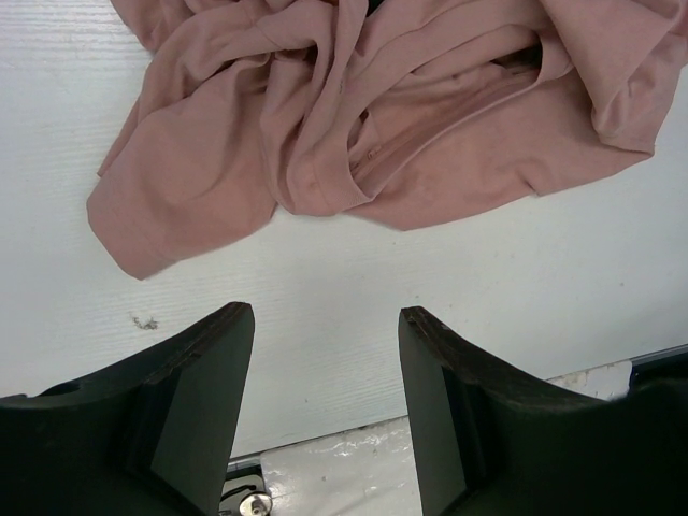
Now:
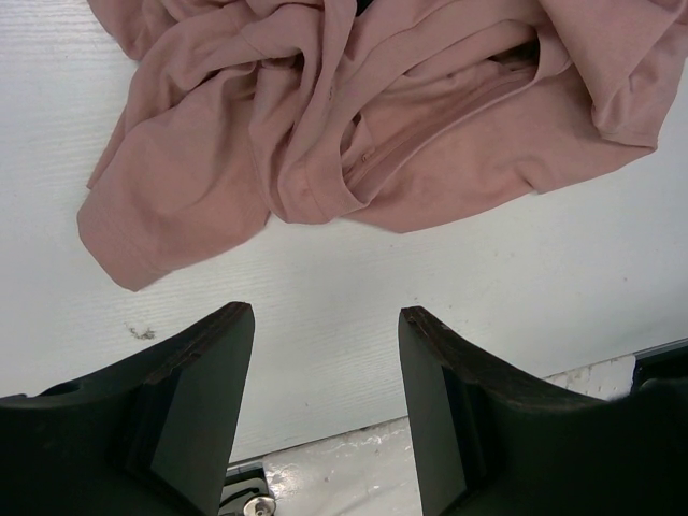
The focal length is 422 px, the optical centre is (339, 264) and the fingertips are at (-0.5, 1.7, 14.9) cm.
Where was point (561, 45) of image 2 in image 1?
[563, 49]
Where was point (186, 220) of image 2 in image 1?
[194, 210]
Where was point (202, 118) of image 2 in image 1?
[214, 108]
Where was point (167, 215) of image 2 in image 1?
[175, 204]
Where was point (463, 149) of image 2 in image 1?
[467, 150]
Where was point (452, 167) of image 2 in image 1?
[455, 166]
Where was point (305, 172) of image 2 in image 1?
[312, 165]
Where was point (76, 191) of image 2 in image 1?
[87, 179]
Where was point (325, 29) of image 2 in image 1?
[338, 23]
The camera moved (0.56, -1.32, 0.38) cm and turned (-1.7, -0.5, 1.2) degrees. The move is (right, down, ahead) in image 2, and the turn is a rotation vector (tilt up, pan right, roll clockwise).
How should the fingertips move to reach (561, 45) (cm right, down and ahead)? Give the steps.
In image 1: (563, 49)
Lens distortion: small
Without the rotation = (563, 49) rotated by (1.7, 0.5, -1.2) degrees = (567, 27)
Disparity in y = 27 - 45 = -18 px
Pixels from centre = 27 - 264 = -237 px
Depth = (focal length × move down - pixels from centre × move ahead) / disparity = (422 × (-1.32) - (-237) × 0.38) / (-18) = (-557.04 - (-90.06)) / (-18) = -466.98 / (-18) = 25.9 cm
Right of the camera ≈ 13.8 cm
Down from the camera ≈ -13.7 cm
Offset = (right, down, depth) - fingertips = (13.8, -13.7, 25.9) - (-0.5, 1.7, 14.9) = (14.3, -15.4, 11.0) cm
If I closed now, would that point be between the fingertips? no
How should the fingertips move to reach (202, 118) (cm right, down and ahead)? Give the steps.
In image 1: (214, 108)
Lens distortion: small
Without the rotation = (214, 108) rotated by (1.7, 0.5, -1.2) degrees = (213, 97)
Disparity in y = 97 - 118 = -21 px
Pixels from centre = 97 - 264 = -167 px
Depth = (focal length × move down - pixels from centre × move ahead) / disparity = (422 × (-1.32) - (-167) × 0.38) / (-21) = (-557.04 - (-63.46)) / (-21) = -493.58 / (-21) = 23.5 cm
Right of the camera = (x - centre x) × depth / focal length = (202 - 339) × 23.5 / 422 = -7.6 cm
Down from the camera = (y - centre y) × depth / focal length = (118 - 264) × 23.5 / 422 = -8.1 cm
Offset = (right, down, depth) - fingertips = (-7.6, -8.1, 23.5) - (-0.5, 1.7, 14.9) = (-7.1, -9.8, 8.6) cm
If I closed now, would that point be between the fingertips? no
